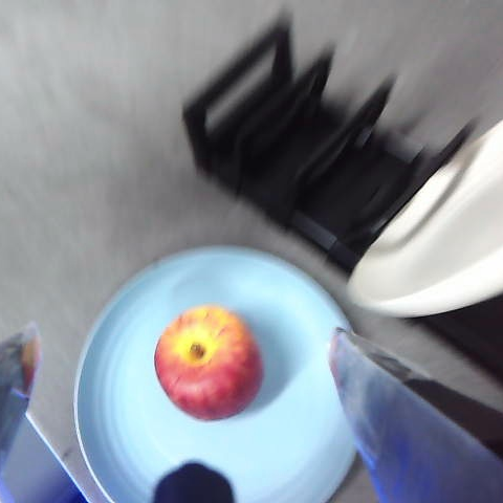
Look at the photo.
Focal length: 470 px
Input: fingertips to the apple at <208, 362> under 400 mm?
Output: Yes.
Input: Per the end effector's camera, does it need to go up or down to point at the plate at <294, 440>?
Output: down
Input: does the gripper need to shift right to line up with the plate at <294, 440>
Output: Yes.
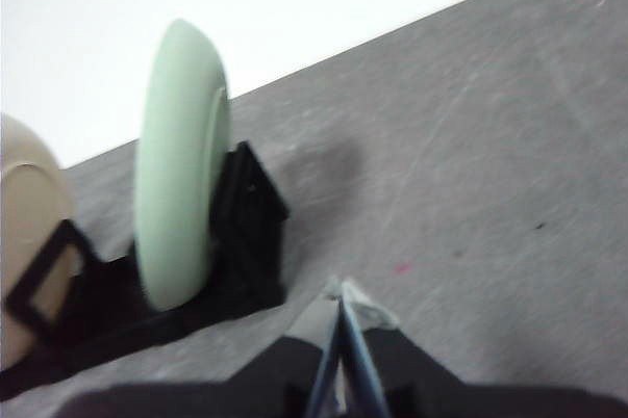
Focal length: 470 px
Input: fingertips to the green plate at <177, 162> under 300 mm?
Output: Yes.
